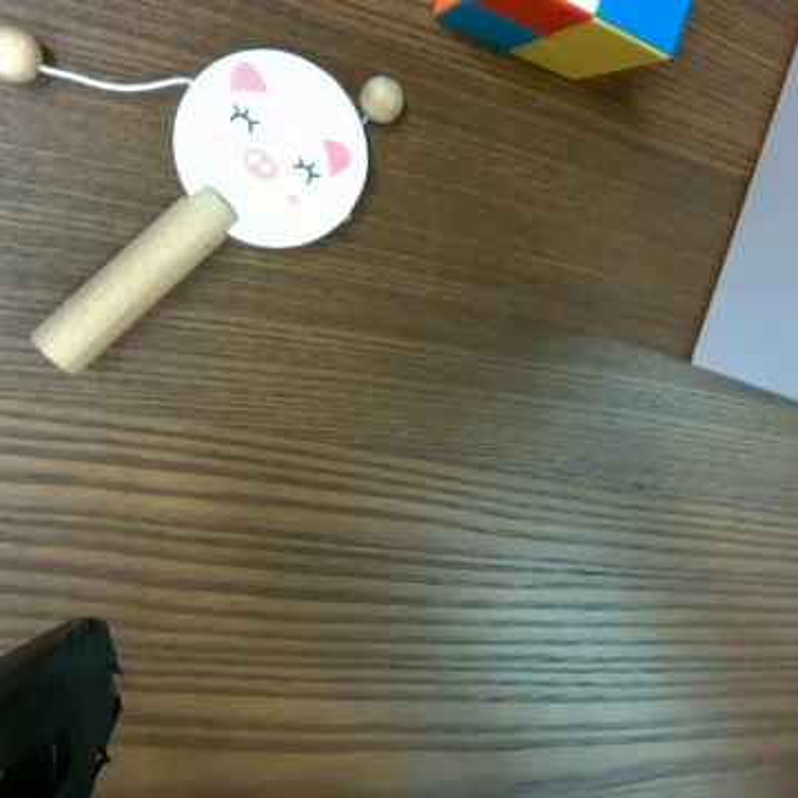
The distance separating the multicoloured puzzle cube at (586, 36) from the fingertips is 0.158 metres.
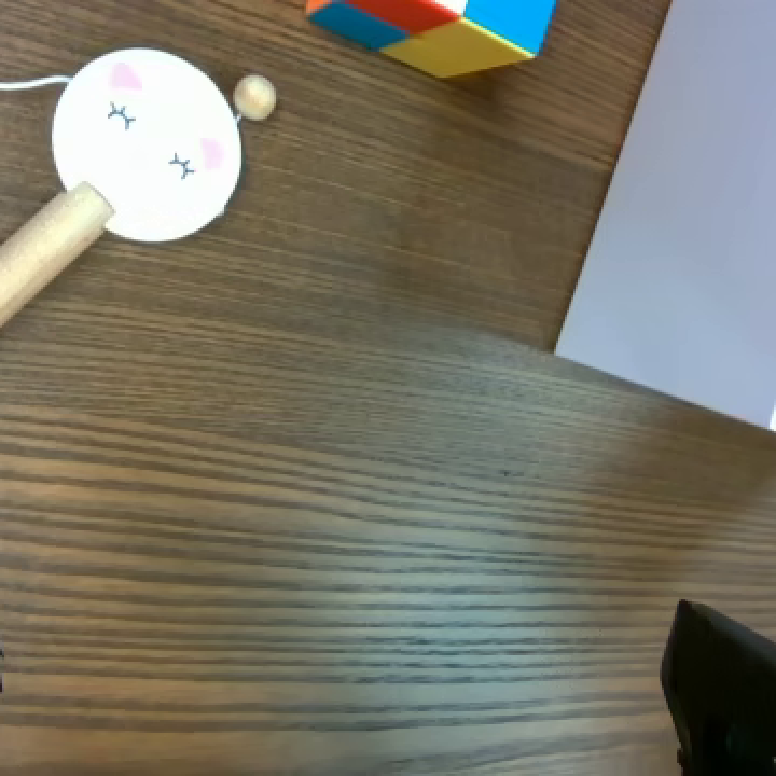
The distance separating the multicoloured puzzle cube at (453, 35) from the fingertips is 0.157 metres.
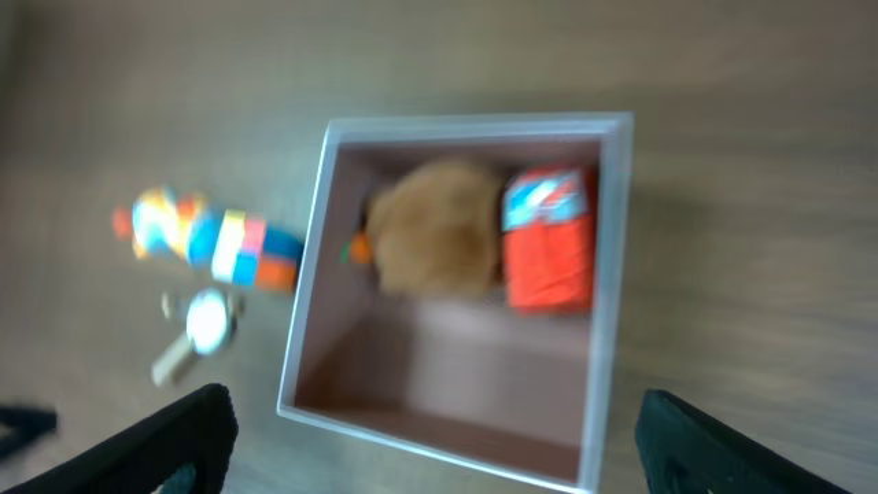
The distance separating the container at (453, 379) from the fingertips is 0.253 metres.
